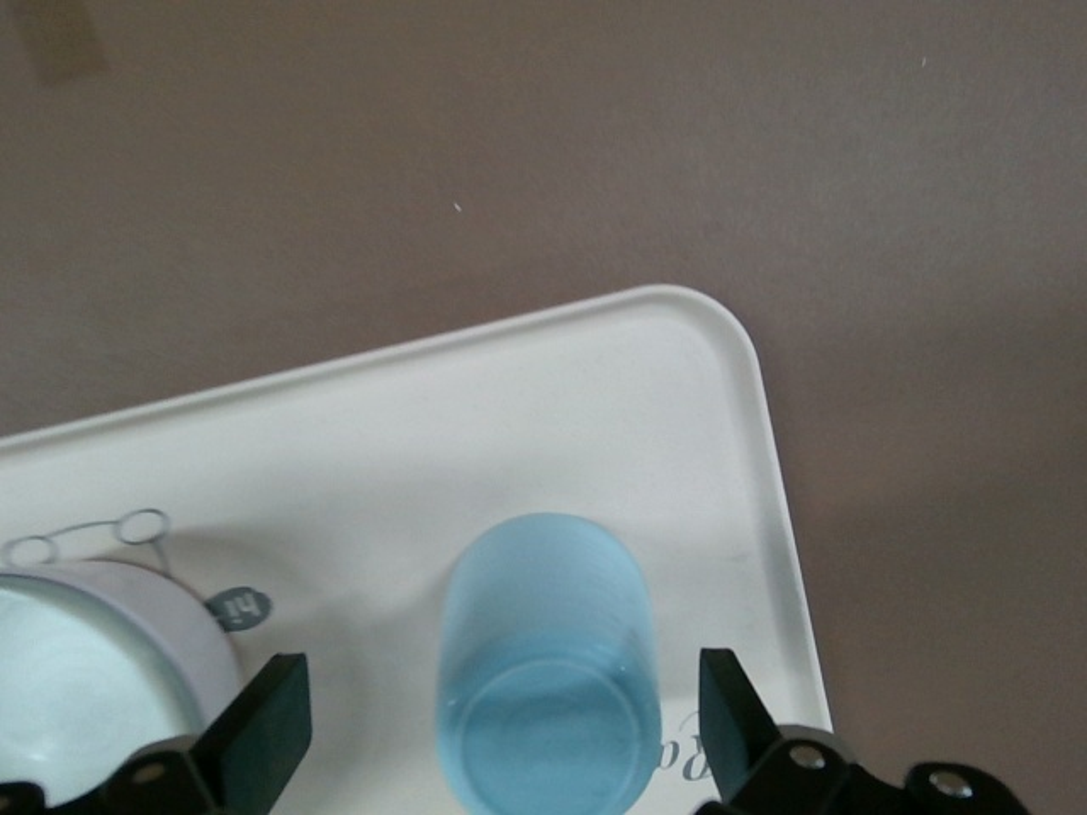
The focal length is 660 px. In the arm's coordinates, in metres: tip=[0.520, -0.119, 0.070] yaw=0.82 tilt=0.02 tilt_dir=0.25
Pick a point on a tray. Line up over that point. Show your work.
Tray: pixel (318, 493)
Going straight down, the gripper lands at: (507, 663)
Offset right in the picture ~ -0.070 m
Offset up in the picture ~ 0.029 m
Picture right, in the arm's axes = (cos(yaw), sin(yaw)) = (cos(0.82), sin(0.82)) = (0.682, 0.731)
Picture up, in the arm's axes = (-sin(yaw), cos(yaw)) = (-0.731, 0.682)
Move = offset right * picture right + offset up * picture up = -0.070 * (0.682, 0.731) + 0.029 * (-0.731, 0.682) = (-0.069, -0.031) m
Goal = tip + move = (0.520, -0.119) + (-0.069, -0.031) = (0.451, -0.150) m
Distance to move = sqrt((-0.069)**2 + (-0.031)**2) = 0.076 m
Lined up to begin with (within 0.02 m)? 0.076 >= 0.02, so no
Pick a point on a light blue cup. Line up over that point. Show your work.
Light blue cup: pixel (549, 703)
Going straight down, the gripper lands at: (507, 663)
Offset right in the picture ~ 0.010 m
Offset up in the picture ~ 0.000 m
Picture right, in the arm's axes = (cos(yaw), sin(yaw)) = (cos(0.82), sin(0.82)) = (0.682, 0.731)
Picture up, in the arm's axes = (-sin(yaw), cos(yaw)) = (-0.731, 0.682)
Move = offset right * picture right + offset up * picture up = 0.010 * (0.682, 0.731) + 0.000 * (-0.731, 0.682) = (0.007, 0.007) m
Goal = tip + move = (0.520, -0.119) + (0.007, 0.007) = (0.527, -0.112) m
Distance to move = sqrt(0.007**2 + 0.007**2) = 0.010 m
Lined up to begin with (within 0.02 m)? 0.010 < 0.02, so yes
